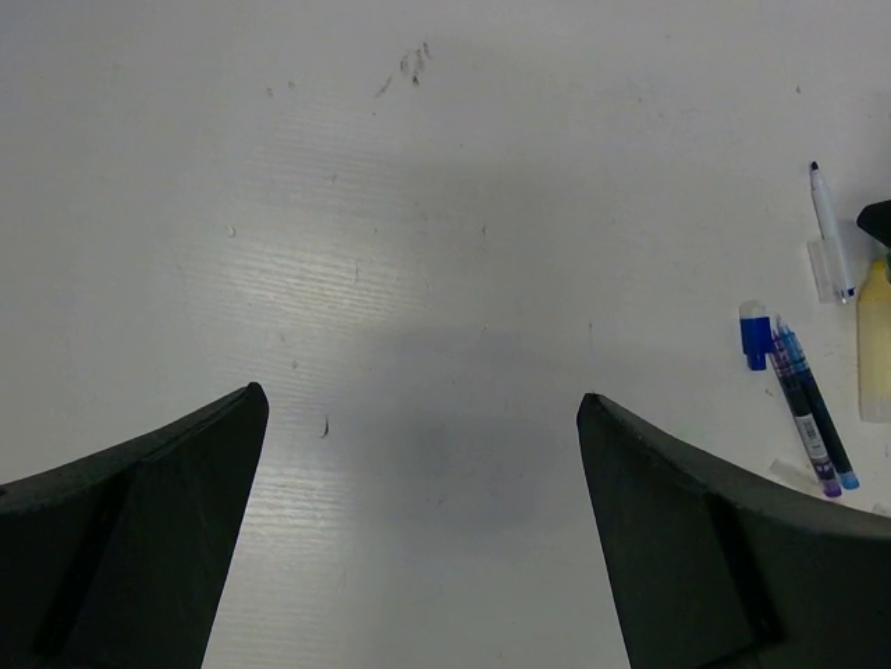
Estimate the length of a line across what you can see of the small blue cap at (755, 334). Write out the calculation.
Physical size ≈ 4.3 cm
Endpoints: (753, 302), (759, 370)
Size in the image = √((759 − 753)² + (370 − 302)²) = 68 px
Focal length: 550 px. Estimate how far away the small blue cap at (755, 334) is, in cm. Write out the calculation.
Distance from the camera = focal length × physical size ÷ size in the image = 550 × 4.3 ÷ 68 = 34.8 cm
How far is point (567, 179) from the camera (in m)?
0.327
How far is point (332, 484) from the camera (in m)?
0.312
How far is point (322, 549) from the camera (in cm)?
31.2
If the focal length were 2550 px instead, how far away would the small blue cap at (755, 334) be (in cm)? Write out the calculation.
Distance from the camera = focal length × physical size ÷ size in the image = 2550 × 4.3 ÷ 68 = 161.2 cm
